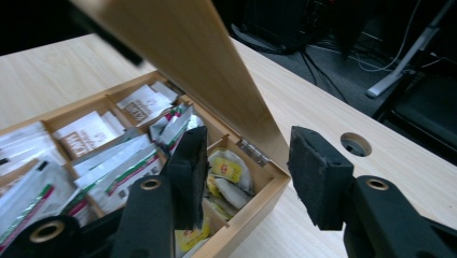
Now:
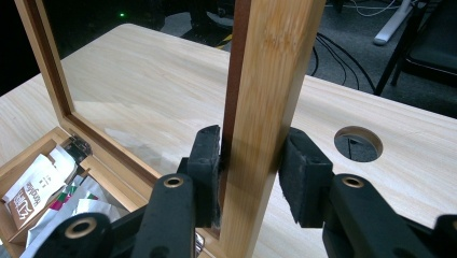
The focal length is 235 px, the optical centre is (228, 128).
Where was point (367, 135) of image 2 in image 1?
[361, 142]
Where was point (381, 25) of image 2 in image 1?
[375, 81]
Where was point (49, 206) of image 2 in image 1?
[159, 115]
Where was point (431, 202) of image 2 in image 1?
hidden
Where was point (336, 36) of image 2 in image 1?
[337, 79]
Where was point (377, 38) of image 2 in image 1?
[370, 91]
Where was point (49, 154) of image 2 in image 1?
[146, 86]
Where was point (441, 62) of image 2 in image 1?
[416, 120]
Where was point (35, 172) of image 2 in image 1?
[138, 94]
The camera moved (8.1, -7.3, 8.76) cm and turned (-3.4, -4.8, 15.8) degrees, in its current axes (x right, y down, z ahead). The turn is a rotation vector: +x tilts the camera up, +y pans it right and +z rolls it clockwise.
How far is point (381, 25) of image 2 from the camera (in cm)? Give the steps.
In image 1: (375, 81)
Lens distortion: small
Corrected for the turn = (375, 81) rotated by (3.4, 4.8, -15.8) degrees = (385, 19)
Shift in y = 19 - 25 = -6 px, too small to triangulate
Depth by eye ≈ 144.5 cm
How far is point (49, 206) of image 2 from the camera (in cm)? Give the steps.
In image 1: (159, 115)
Lens distortion: small
Corrected for the turn = (159, 115) rotated by (3.4, 4.8, -15.8) degrees = (177, 118)
Shift in x = 177 - 49 = 128 px
Pixels from centre = 177 - 228 = -51 px
Depth = (focal length * move right - pixels from centre * move ahead) / shift = (235 * 8.1 - (-51) * 8.76) / 128 = (1903.5 - (-446.76)) / 128 = 2350.26 / 128 = 18.4 cm
